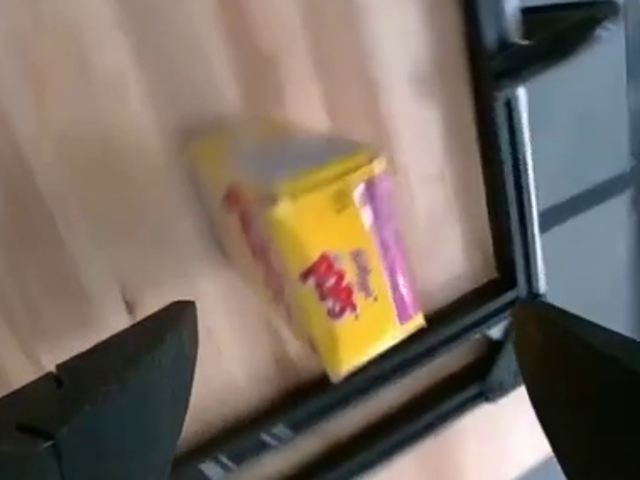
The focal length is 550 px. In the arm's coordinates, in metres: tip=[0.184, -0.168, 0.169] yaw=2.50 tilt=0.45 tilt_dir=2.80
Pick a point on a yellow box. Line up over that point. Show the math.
Yellow box: pixel (308, 245)
Spot straight below the gripper: (175, 187)
Error right in the image: about 0.016 m
Error up in the image: about -0.001 m
Image right, in the arm's axes = (cos(yaw), sin(yaw)) = (cos(2.50), sin(2.50)) = (-0.801, 0.598)
Image up, in the arm's axes = (-sin(yaw), cos(yaw)) = (-0.598, -0.801)
Move = error right * image right + error up * image up = 0.016 * (-0.801, 0.598) + (-0.001) * (-0.598, -0.801) = (-0.012, 0.010) m
New position = tip + move = (0.184, -0.168) + (-0.012, 0.010) = (0.172, -0.158) m
Length of the move = sqrt((-0.012)^2 + 0.010^2) = 0.016 m
Lined up before moving (within 0.02 m)? 0.016 < 0.02, so yes
